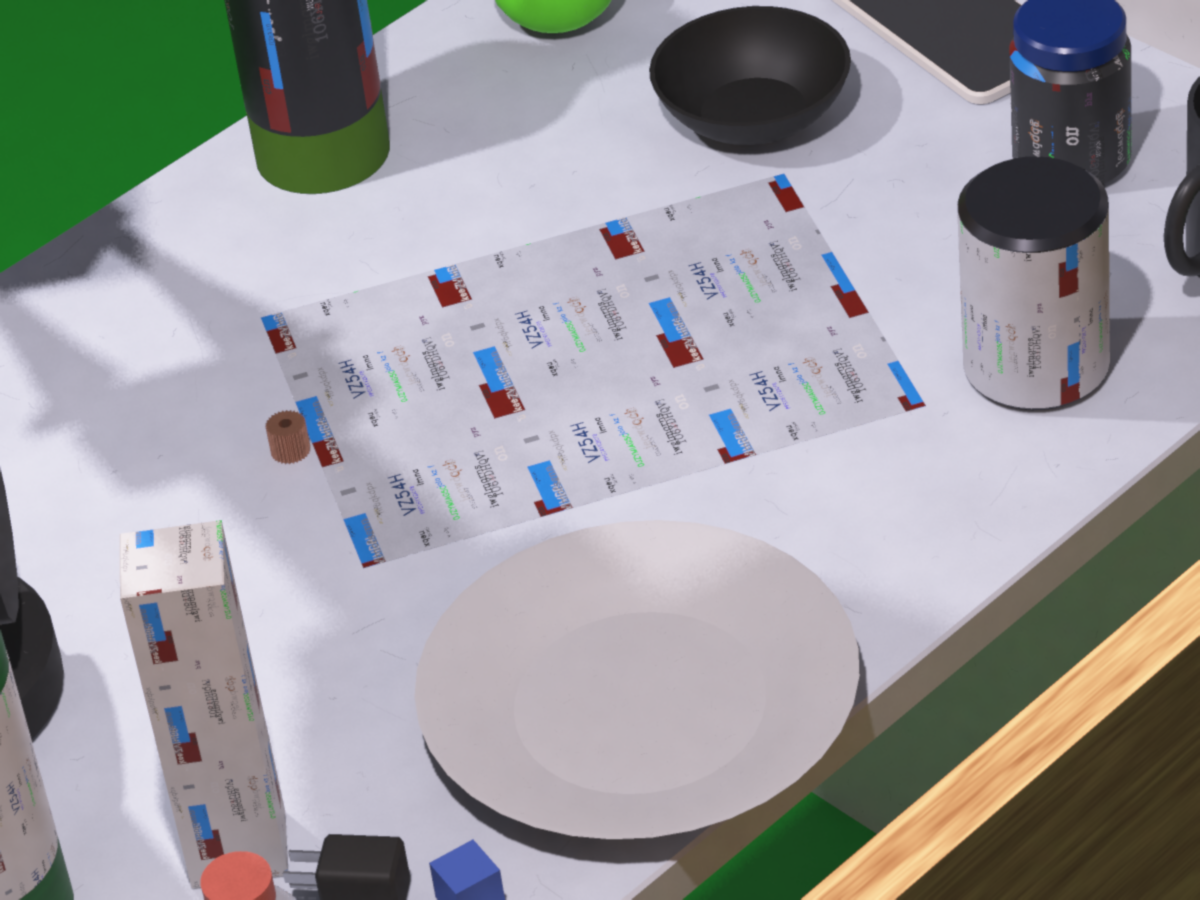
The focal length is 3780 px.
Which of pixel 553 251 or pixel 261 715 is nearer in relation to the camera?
pixel 261 715

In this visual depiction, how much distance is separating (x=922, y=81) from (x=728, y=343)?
243 mm

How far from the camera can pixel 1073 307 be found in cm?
185.6

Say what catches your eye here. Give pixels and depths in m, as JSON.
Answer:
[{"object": "box", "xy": [202, 694], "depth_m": 1.632}, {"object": "plate", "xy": [637, 679], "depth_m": 1.780}]

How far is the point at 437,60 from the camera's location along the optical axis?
2.173 meters

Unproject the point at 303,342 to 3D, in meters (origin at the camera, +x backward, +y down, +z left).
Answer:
(-1.995, -0.057, 0.156)

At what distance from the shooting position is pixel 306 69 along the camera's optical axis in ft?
6.671

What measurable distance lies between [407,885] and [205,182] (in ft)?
1.814

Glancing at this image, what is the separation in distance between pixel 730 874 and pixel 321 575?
100.5 cm

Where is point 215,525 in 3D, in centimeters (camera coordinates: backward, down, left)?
(-161.8, 3.2, 16.5)

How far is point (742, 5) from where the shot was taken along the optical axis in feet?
7.170

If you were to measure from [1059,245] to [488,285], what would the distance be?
33.9cm

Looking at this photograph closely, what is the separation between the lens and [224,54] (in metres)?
3.647

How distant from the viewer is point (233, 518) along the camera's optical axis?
189.7 cm

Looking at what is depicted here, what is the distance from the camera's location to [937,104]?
2098 millimetres

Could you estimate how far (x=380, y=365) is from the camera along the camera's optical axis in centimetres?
197.5

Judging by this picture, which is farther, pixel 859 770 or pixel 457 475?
pixel 859 770

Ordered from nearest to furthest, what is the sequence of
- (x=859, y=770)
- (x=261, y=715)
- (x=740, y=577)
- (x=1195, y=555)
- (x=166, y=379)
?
(x=261, y=715) → (x=740, y=577) → (x=166, y=379) → (x=1195, y=555) → (x=859, y=770)
